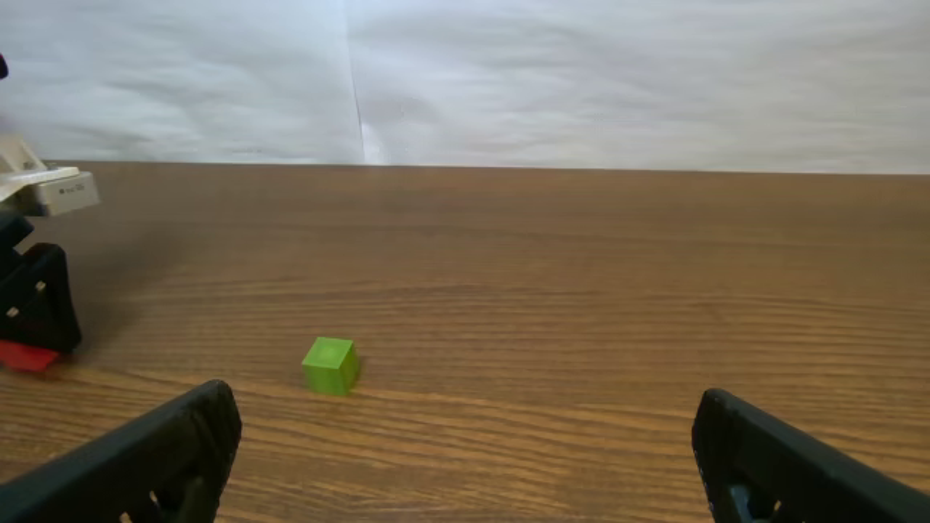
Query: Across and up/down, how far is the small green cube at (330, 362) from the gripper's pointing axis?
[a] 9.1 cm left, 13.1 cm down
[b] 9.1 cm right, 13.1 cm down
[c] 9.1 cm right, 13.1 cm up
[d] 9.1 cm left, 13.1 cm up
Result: [a]
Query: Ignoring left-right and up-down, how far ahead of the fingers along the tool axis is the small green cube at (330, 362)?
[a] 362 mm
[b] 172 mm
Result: [b]
